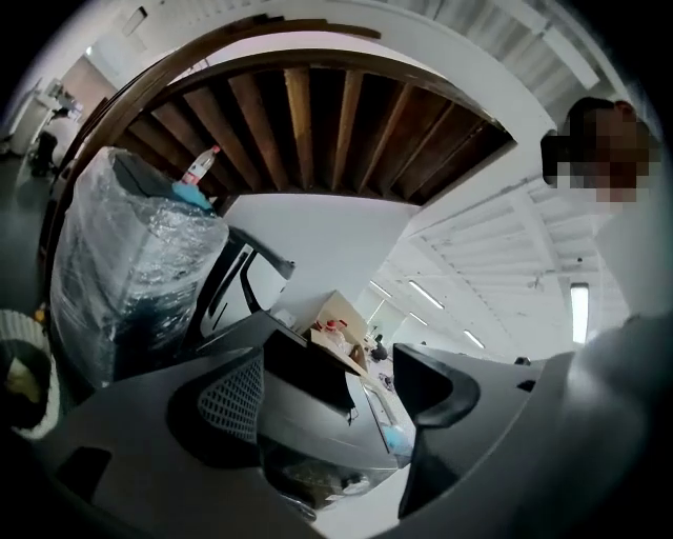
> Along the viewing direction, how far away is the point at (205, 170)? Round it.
The depth is 0.45 metres.
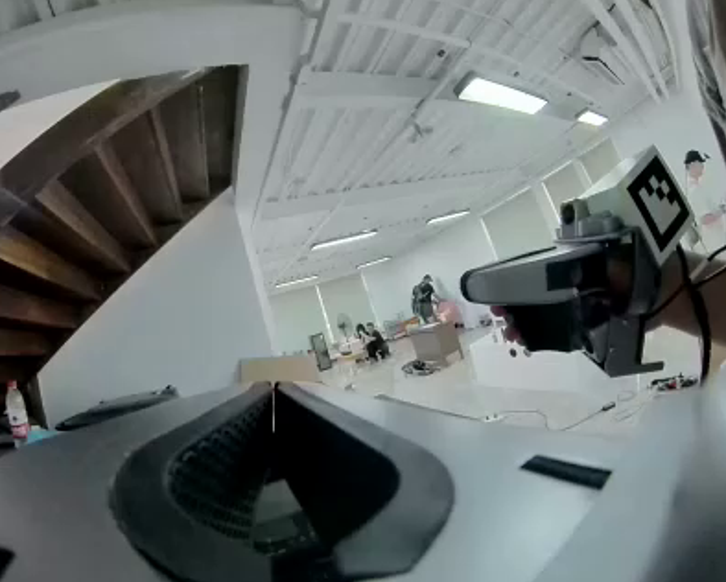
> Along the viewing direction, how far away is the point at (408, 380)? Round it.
The depth is 4.75 metres.
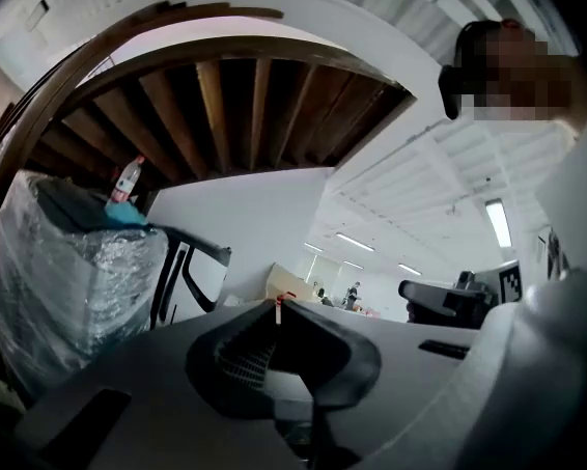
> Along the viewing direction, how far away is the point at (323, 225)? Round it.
The depth is 3.98 metres.
